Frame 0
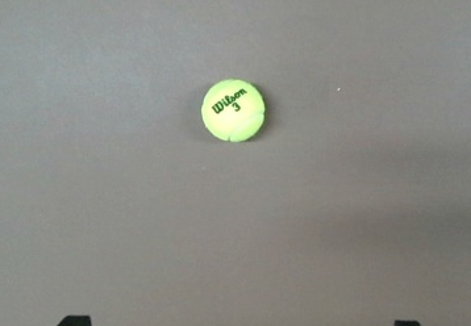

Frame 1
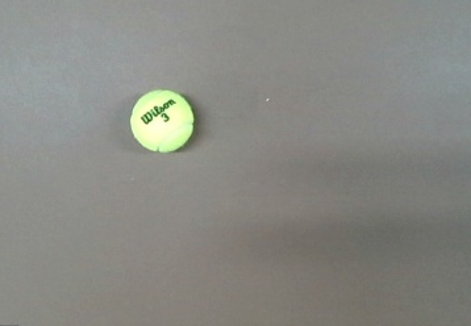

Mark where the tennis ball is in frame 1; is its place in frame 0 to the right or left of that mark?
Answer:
right
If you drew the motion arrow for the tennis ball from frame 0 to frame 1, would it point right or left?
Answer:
left
